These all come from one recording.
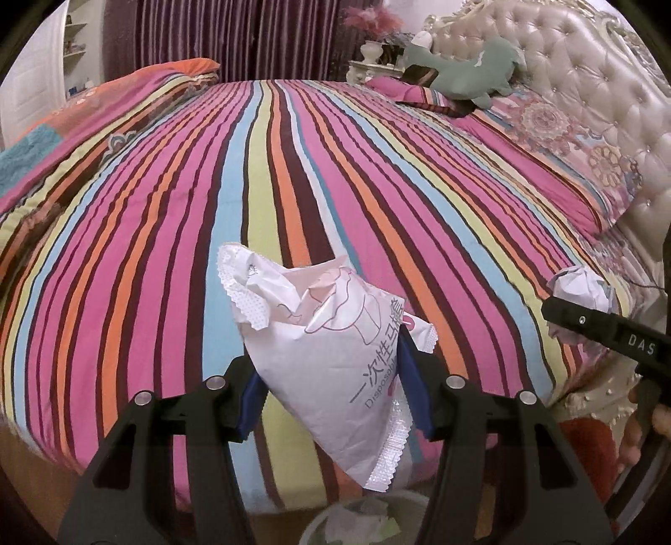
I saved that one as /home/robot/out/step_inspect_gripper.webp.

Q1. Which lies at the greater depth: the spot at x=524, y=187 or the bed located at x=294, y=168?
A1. spot at x=524, y=187

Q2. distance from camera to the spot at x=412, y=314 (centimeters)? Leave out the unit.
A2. 19.9

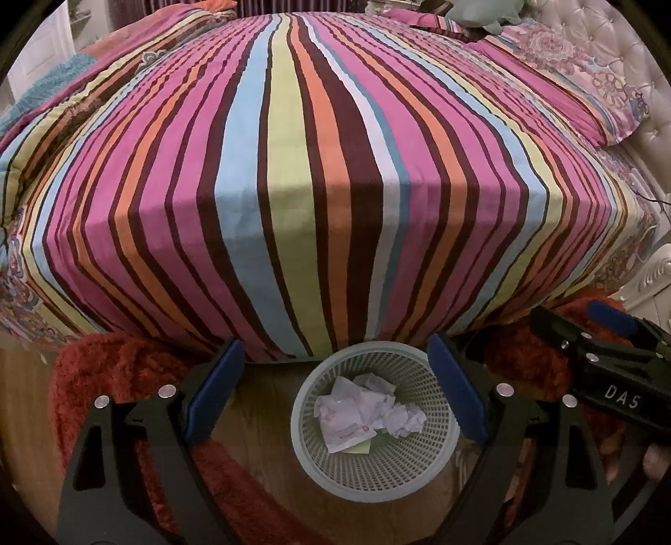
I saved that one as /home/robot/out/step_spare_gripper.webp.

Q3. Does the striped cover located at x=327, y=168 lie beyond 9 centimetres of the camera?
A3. yes

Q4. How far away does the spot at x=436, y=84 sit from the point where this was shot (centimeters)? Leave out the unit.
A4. 25.1

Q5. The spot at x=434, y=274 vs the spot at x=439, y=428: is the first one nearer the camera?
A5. yes

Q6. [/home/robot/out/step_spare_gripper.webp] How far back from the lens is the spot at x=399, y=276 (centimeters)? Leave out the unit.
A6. 23.3

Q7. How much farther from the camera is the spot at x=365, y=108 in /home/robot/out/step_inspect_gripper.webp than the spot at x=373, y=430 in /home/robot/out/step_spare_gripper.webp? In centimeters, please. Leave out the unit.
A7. 30.4

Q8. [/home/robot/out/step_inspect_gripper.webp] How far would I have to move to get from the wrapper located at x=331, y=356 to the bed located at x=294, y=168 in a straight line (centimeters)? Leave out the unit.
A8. 30.6

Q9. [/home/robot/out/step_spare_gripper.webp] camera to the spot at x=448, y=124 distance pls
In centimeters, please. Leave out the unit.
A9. 19.5

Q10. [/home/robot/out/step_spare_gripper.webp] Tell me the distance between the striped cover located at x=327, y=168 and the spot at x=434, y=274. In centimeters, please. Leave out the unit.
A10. 14.5

